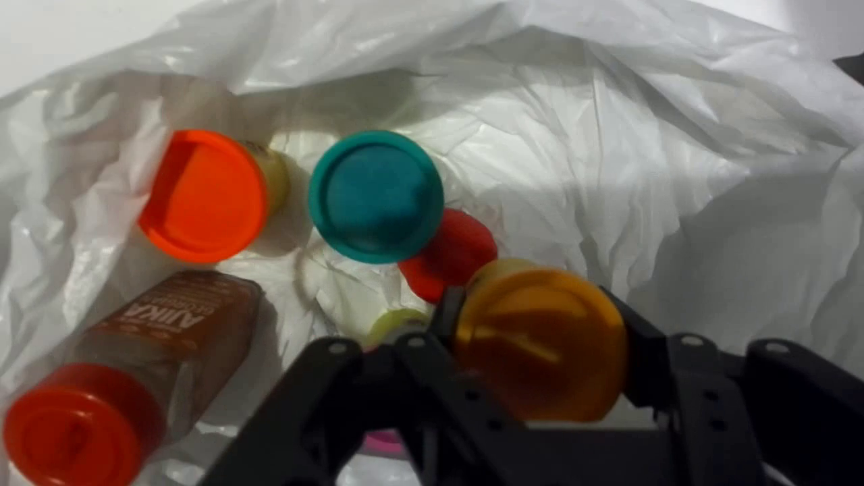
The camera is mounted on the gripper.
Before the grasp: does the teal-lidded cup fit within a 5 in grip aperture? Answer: Yes.
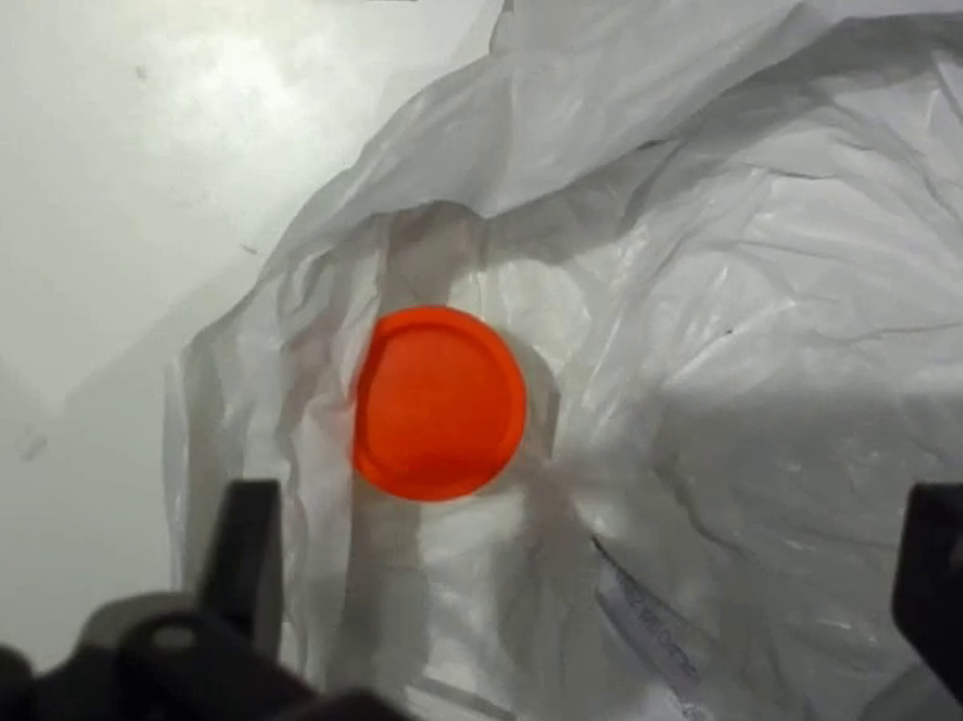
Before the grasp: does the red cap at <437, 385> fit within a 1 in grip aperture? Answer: No.
